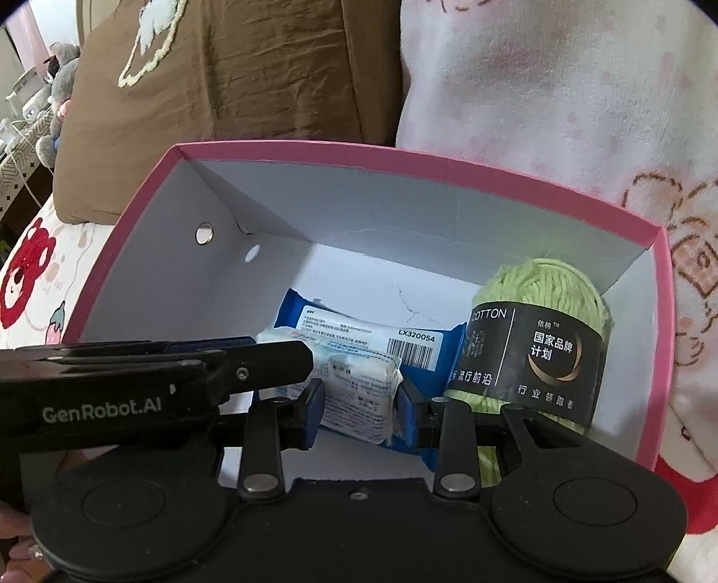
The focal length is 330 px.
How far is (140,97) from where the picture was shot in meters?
0.197

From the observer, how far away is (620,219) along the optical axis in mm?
101

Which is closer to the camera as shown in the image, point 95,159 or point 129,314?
point 129,314

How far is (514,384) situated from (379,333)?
0.081 m

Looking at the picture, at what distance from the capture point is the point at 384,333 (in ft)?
0.592

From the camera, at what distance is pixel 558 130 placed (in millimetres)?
114

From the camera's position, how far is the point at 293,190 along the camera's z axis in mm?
187

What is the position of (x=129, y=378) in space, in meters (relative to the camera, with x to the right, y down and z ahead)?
(-0.057, 0.016, 0.069)

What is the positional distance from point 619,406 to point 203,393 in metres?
0.149

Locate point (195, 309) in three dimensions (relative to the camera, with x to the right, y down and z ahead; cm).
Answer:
(-12.9, -0.2, 24.5)

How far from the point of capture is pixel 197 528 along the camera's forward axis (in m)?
0.043

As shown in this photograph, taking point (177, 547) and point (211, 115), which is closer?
point (177, 547)

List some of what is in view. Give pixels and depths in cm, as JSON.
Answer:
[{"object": "blue pack", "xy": [415, 341], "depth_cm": 17.5}, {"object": "white packet", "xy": [359, 395], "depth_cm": 13.5}]

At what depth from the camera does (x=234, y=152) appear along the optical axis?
165 millimetres

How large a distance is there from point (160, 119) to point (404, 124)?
0.189 m

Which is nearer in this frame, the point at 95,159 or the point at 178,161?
the point at 178,161

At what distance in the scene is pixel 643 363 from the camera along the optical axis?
3.62 inches
